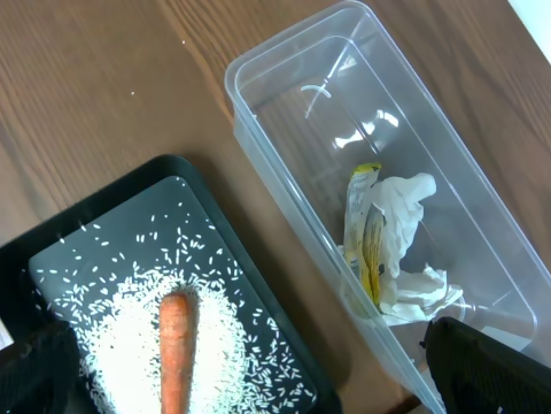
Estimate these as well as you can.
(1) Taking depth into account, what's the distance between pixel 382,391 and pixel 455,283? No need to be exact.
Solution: Looks like 125 millimeters.
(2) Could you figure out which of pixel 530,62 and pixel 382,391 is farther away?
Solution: Pixel 530,62 is further.
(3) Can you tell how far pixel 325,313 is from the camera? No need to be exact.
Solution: That's 356 millimeters.
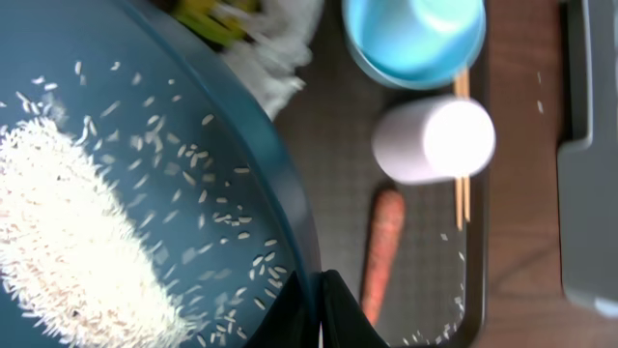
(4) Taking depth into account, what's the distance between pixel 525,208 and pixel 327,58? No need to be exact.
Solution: Looks like 253 millimeters.
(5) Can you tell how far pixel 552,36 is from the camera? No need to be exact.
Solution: That's 321 millimeters.
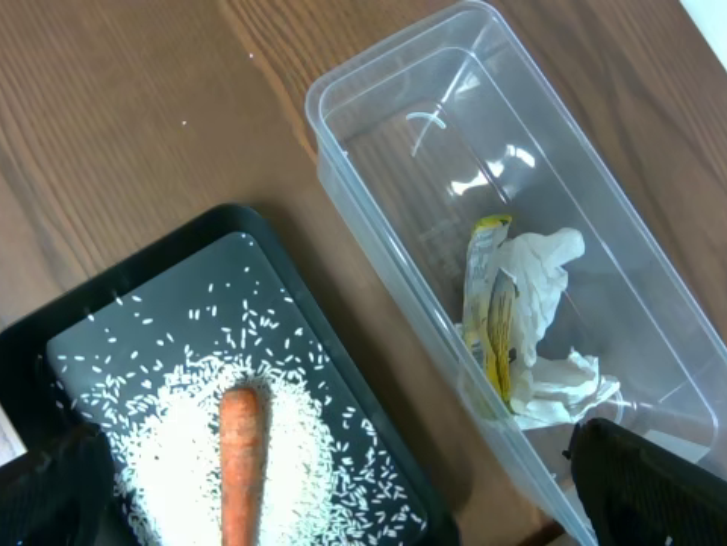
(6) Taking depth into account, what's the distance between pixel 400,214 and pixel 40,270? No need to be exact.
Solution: Looks like 255 millimeters.
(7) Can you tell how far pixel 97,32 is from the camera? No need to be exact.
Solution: That's 347 millimeters.
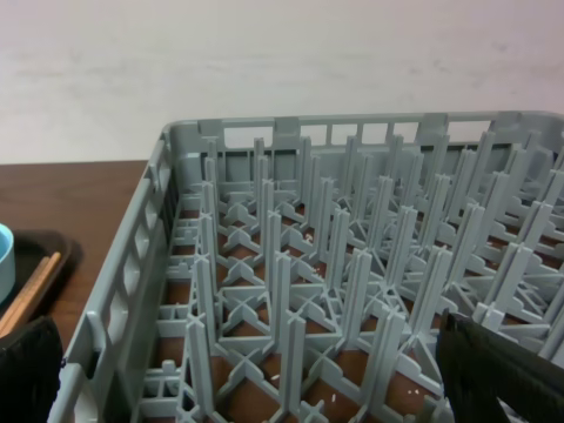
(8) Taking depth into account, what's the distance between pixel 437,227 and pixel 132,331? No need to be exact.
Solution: Looks like 294 millimeters.
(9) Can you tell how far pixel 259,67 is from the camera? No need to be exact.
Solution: That's 537 millimeters.
